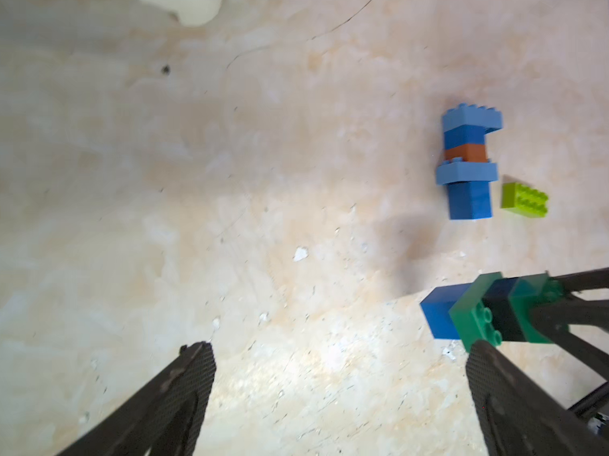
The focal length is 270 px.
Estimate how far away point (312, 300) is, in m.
0.24
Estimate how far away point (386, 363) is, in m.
0.27
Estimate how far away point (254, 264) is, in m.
0.22
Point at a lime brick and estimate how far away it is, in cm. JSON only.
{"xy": [524, 200], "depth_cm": 33.9}
